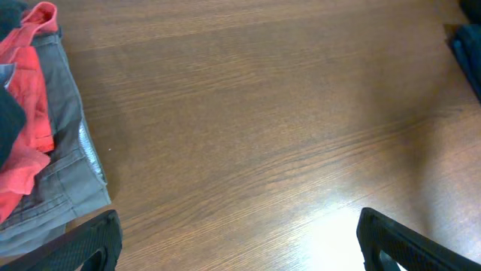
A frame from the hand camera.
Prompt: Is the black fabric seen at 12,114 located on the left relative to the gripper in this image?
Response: Yes

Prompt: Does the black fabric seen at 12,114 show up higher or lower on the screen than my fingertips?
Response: Higher

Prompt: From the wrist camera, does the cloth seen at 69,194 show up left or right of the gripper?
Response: Left

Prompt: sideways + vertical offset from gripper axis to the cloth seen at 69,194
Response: Left 0.18 m, then down 0.09 m

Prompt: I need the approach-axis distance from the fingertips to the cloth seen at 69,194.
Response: 0.13 m

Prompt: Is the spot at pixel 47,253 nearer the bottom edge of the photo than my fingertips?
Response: Yes

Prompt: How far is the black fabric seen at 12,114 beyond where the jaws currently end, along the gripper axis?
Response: 0.14 m

